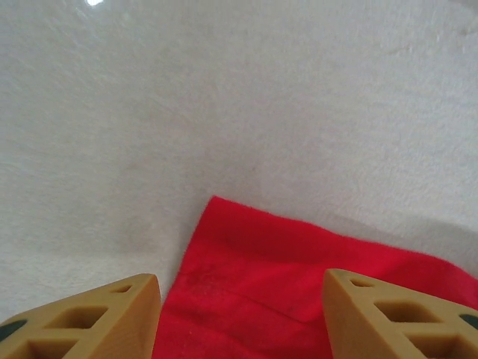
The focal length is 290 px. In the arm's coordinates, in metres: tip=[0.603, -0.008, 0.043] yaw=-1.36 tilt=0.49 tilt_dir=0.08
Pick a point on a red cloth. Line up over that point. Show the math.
Red cloth: at (243, 299)
Where the gripper would land: (235, 270)
Gap right in the image ~ 0.003 m
Gap up in the image ~ -0.011 m
Image right, in the arm's axes = (cos(yaw), sin(yaw)) = (cos(-1.36), sin(-1.36)) = (0.209, -0.978)
Image up, in the arm's axes = (-sin(yaw), cos(yaw)) = (0.978, 0.209)
Move = gap right * image right + gap up * image up = 0.003 * (0.209, -0.978) + (-0.011) * (0.978, 0.209) = (-0.010, -0.005) m
Goal = tip + move = (0.603, -0.008) + (-0.010, -0.005) = (0.593, -0.013) m
Distance to move = sqrt((-0.010)**2 + (-0.005)**2) = 0.011 m
Lined up before moving (within 0.02 m)? 0.011 < 0.02, so yes
